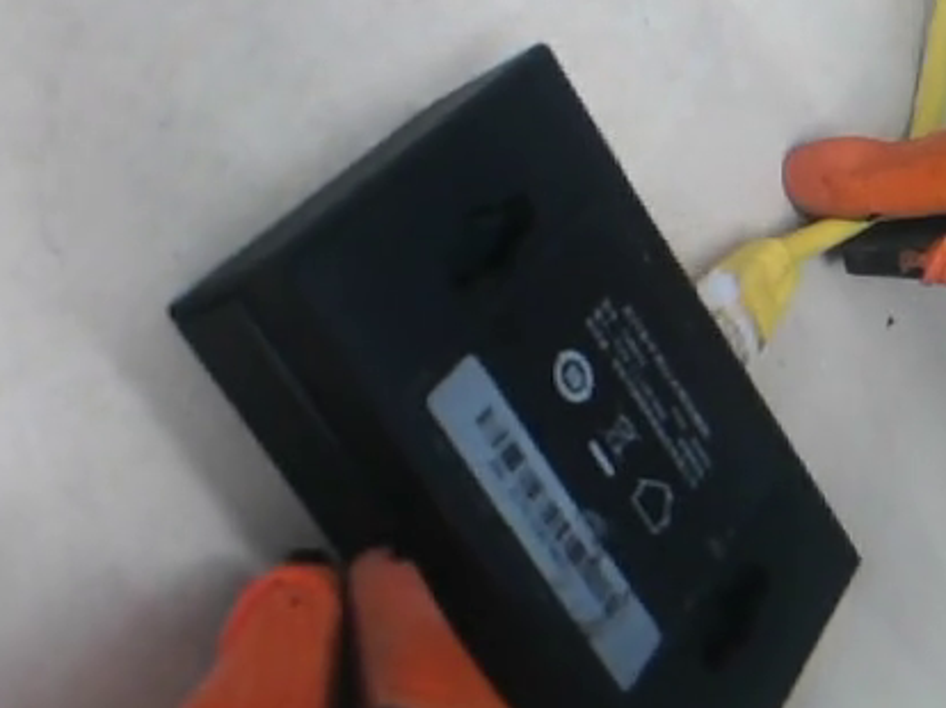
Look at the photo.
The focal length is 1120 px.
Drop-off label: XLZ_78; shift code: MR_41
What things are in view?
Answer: Black box, yellow cable, orange gripper fingers, whitish surface
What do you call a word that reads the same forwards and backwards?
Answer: A palindrome
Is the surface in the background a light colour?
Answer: Yes, the background surface is whitish.
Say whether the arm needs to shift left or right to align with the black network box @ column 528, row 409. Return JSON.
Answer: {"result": "right"}
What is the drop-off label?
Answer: XLZ_78
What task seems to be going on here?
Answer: A gripper seems to be handling a black electronic box with a yellow cable at its side.
